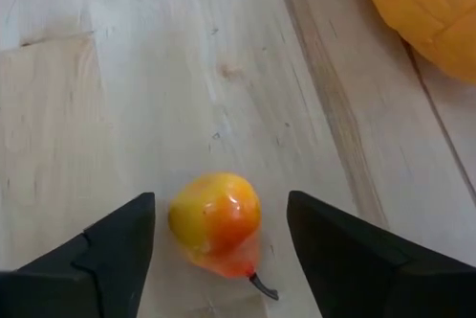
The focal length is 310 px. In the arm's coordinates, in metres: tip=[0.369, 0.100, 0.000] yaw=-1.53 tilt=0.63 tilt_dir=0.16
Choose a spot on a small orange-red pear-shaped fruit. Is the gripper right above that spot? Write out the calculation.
Small orange-red pear-shaped fruit: pixel (215, 219)
Going straight down, the gripper lands at: (229, 208)
Gap right in the image ≈ -0.004 m
Gap up in the image ≈ -0.005 m
Image right, in the arm's axes = (cos(yaw), sin(yaw)) = (cos(-1.53), sin(-1.53)) = (0.041, -0.999)
Image up, in the arm's axes = (-sin(yaw), cos(yaw)) = (0.999, 0.041)
Move = gap right * image right + gap up * image up = -0.004 * (0.041, -0.999) + (-0.005) * (0.999, 0.041) = (-0.005, 0.004) m
New position = tip + move = (0.369, 0.100) + (-0.005, 0.004) = (0.364, 0.104) m
Length of the move = sqrt((-0.005)^2 + 0.004^2) = 0.006 m
Lined up (within 0.02 m)? 0.006 < 0.02, so yes
